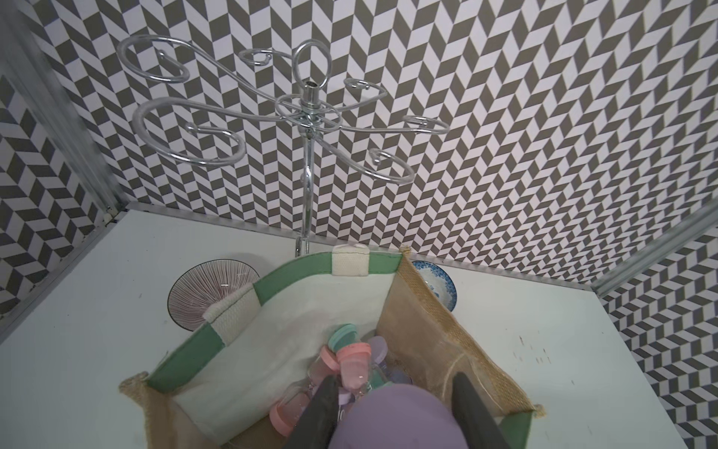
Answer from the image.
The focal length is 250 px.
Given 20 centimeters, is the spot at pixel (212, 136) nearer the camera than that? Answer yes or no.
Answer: no
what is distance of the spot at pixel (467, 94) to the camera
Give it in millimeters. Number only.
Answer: 387
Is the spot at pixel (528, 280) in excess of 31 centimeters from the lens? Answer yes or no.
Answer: yes
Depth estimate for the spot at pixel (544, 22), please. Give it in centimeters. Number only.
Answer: 32.6
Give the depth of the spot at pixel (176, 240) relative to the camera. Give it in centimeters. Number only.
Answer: 47.6
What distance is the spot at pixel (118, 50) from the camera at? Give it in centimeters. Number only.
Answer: 34.7
